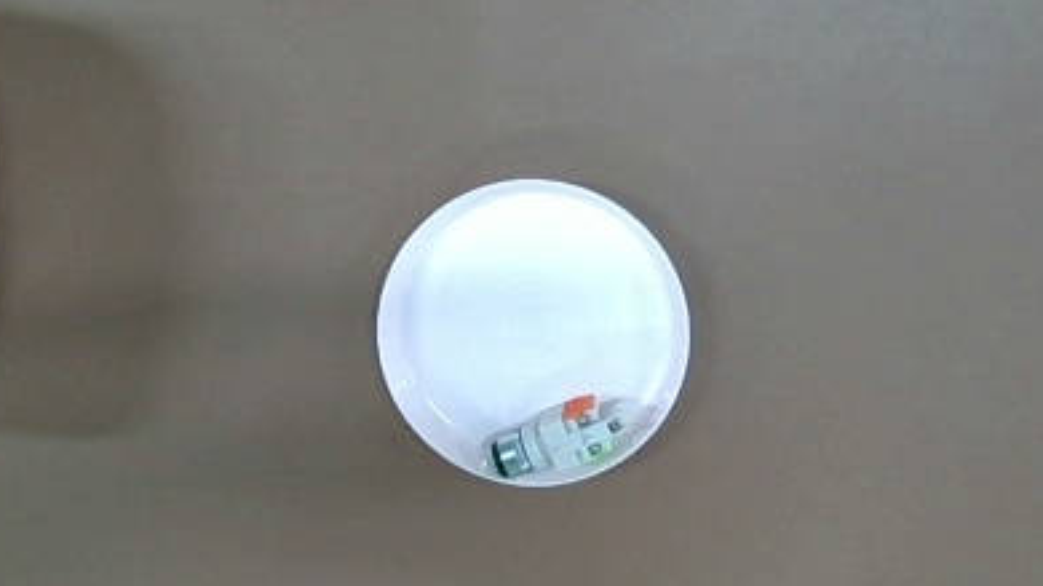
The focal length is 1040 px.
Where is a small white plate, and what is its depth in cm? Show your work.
Pixel: (530, 295)
Opposite edges: (378, 333), (688, 333)
Span in pixels = 688 - 378 = 310 px
Real span: about 18.3 cm
Distance = focal length * real span / span in pixels = 1040 * 18.3 / 310 = 61.4 cm
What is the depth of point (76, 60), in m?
0.61
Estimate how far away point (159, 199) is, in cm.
62.1
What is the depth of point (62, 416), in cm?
64.5
